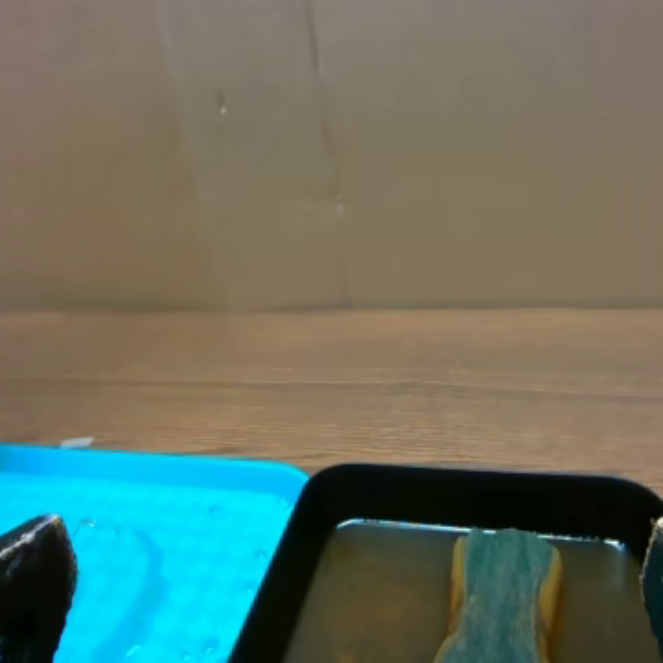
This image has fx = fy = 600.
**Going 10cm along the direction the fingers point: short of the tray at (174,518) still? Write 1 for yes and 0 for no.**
1

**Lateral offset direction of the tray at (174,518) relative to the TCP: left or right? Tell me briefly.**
Hmm, left.

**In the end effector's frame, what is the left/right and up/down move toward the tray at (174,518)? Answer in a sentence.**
Move 11.6cm left and 19.4cm down.

